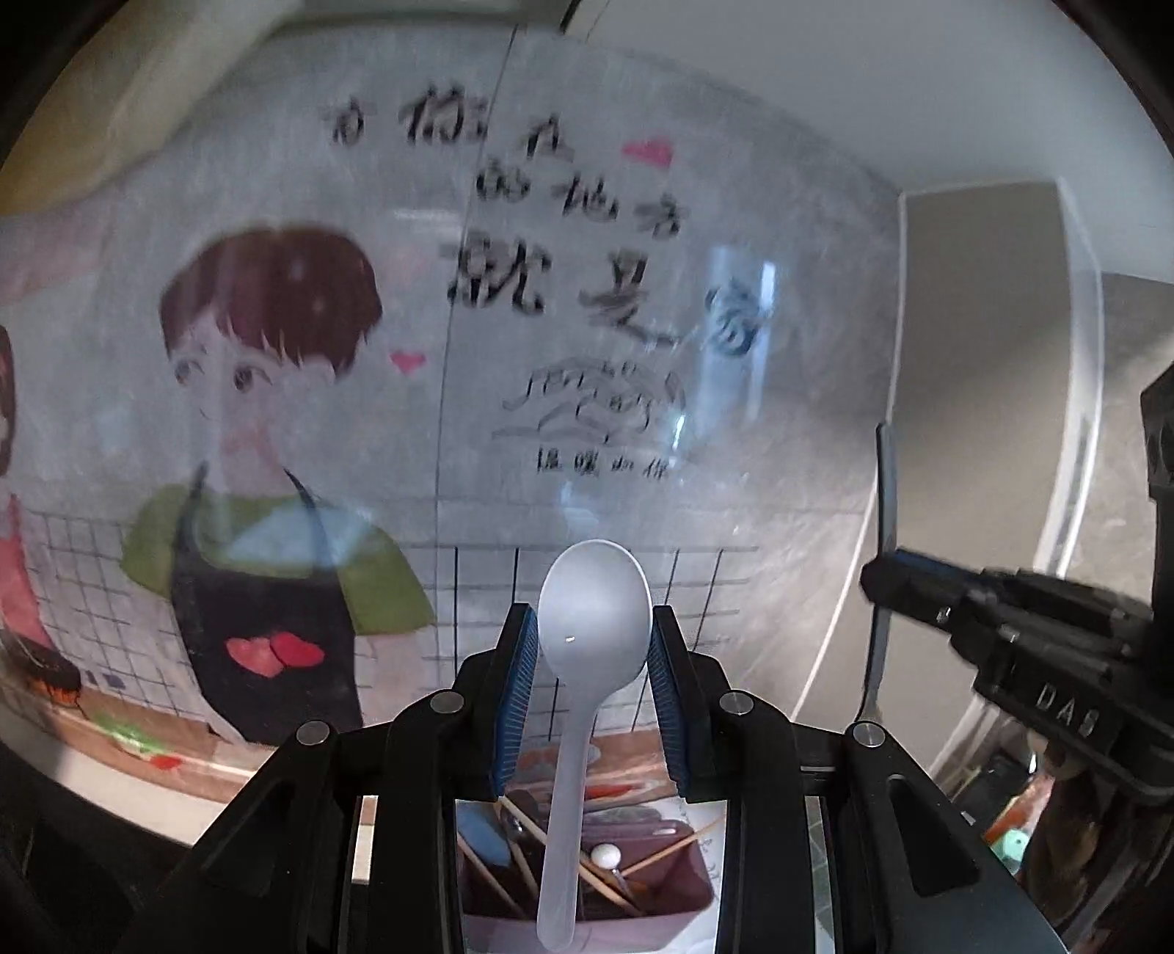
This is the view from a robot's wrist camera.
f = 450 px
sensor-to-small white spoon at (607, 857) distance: 25.9cm
